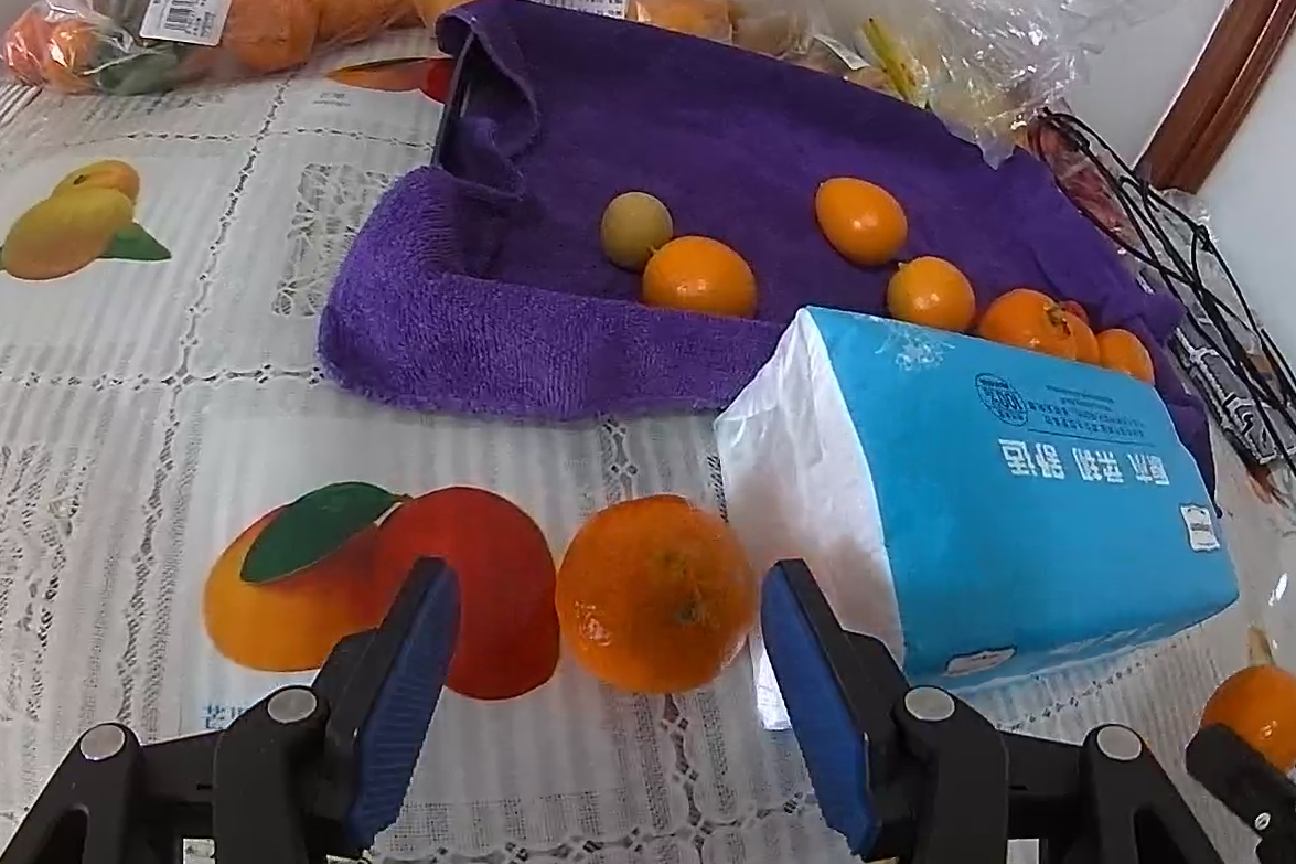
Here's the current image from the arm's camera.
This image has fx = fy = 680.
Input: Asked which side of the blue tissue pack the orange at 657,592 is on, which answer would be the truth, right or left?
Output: Left.
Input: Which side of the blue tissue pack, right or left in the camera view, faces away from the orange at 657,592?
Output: Right.
